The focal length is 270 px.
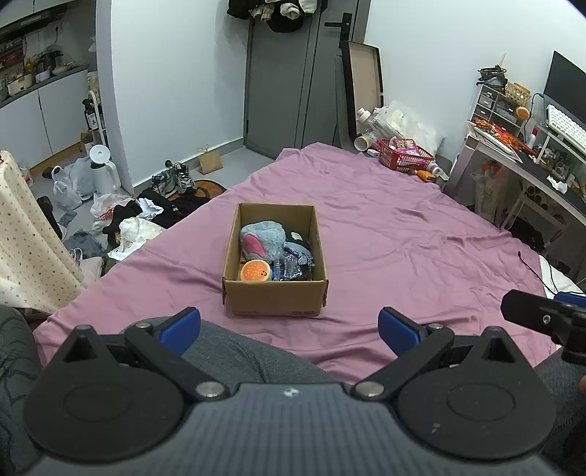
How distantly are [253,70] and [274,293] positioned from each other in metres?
1.636

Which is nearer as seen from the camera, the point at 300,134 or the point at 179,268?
the point at 179,268

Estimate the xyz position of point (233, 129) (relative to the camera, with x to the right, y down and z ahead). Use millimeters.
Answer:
(-390, -789, 1729)

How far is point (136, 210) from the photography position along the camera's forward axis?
0.987m

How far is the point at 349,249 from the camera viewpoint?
566 mm

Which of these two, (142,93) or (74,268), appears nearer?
(74,268)

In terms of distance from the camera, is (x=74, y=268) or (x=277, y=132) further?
(x=277, y=132)

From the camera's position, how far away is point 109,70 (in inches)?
33.85

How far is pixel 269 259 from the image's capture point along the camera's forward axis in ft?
1.574

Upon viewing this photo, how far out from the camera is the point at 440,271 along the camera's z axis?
0.526 metres

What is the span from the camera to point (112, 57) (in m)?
0.813

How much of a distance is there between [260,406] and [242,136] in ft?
6.526

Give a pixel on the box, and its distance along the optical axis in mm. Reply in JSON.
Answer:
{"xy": [275, 261], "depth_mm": 471}

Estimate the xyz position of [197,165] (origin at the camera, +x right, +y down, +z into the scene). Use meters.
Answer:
(-0.578, -0.490, 1.579)

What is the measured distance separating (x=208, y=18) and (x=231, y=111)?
2.190 feet

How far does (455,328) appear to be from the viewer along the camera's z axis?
427mm

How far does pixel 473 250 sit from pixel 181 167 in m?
1.392

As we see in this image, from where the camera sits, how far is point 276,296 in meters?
0.398
